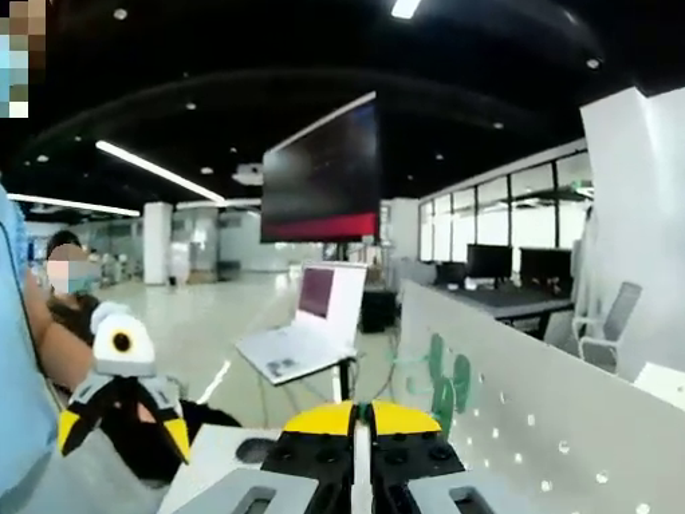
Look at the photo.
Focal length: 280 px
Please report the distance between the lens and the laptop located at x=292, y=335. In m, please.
About 0.876 m.
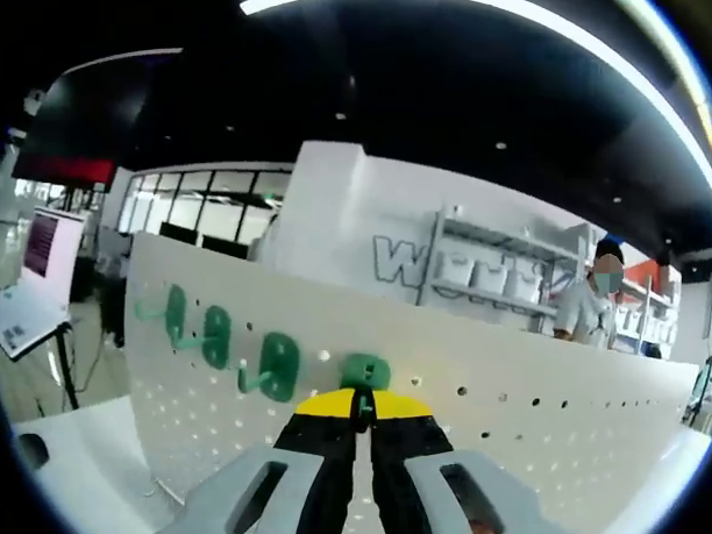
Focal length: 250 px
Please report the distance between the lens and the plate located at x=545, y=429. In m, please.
About 0.092 m.
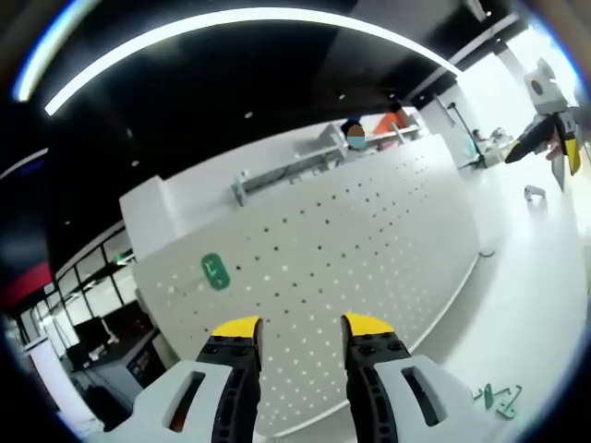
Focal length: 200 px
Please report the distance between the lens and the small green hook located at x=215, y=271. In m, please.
About 0.213 m.
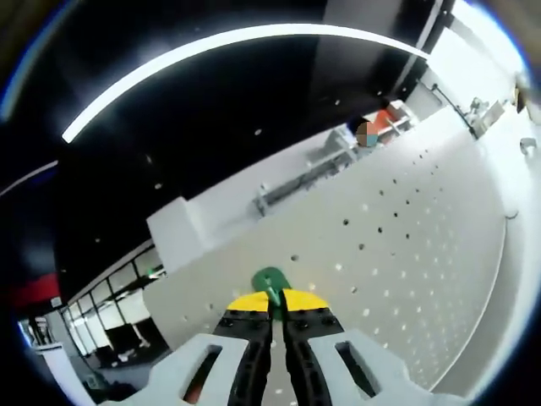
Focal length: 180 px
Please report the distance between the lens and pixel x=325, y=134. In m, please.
About 3.248 m.
